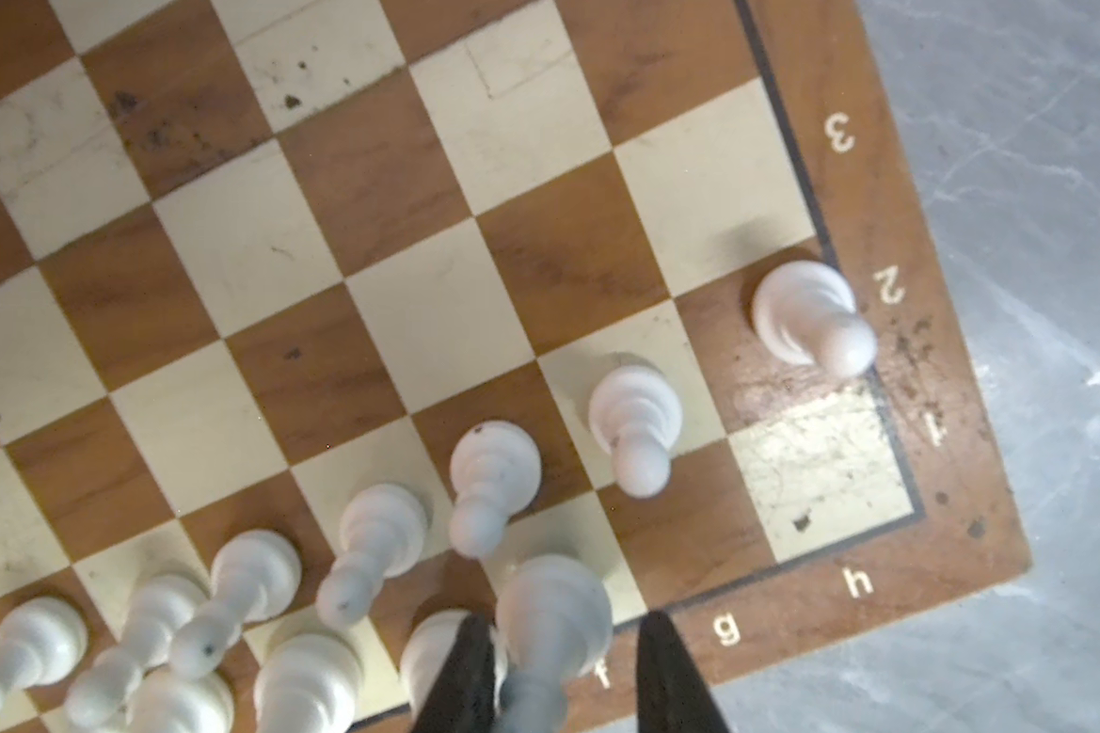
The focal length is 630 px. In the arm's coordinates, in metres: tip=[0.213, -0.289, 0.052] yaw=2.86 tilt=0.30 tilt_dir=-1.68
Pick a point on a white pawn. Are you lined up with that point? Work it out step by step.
White pawn: pixel (812, 326)
Spot straight below the gripper: (562, 656)
Gap right in the image ≈ 0.035 m
Gap up in the image ≈ 0.045 m
Image right, in the arm's axes = (cos(yaw), sin(yaw)) = (cos(2.86), sin(2.86)) = (-0.961, 0.278)
Image up, in the arm's axes = (-sin(yaw), cos(yaw)) = (-0.278, -0.961)
Move = gap right · image right + gap up · image up = 0.035 · (-0.961, 0.278) + 0.045 · (-0.278, -0.961) = (-0.046, -0.034) m
Goal = tip + move = (0.213, -0.289) + (-0.046, -0.034) = (0.167, -0.323) m
Distance to move = √((-0.046)² + (-0.034)²) = 0.057 m
Lined up (within 0.02 m)? 0.057 ≥ 0.02, so no
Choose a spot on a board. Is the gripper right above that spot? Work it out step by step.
Board: pixel (367, 110)
Spot straight below the gripper: (562, 656)
Gap right in the image ≈ -0.034 m
Gap up in the image ≈ 0.075 m
Image right, in the arm's axes = (cos(yaw), sin(yaw)) = (cos(2.86), sin(2.86)) = (-0.961, 0.278)
Image up, in the arm's axes = (-sin(yaw), cos(yaw)) = (-0.278, -0.961)
Move = gap right · image right + gap up · image up = -0.034 · (-0.961, 0.278) + 0.075 · (-0.278, -0.961) = (0.012, -0.082) m
Goal = tip + move = (0.213, -0.289) + (0.012, -0.082) = (0.225, -0.371) m
Distance to move = √(0.012² + (-0.082)²) = 0.083 m
Lined up (within 0.02 m)? 0.083 ≥ 0.02, so no
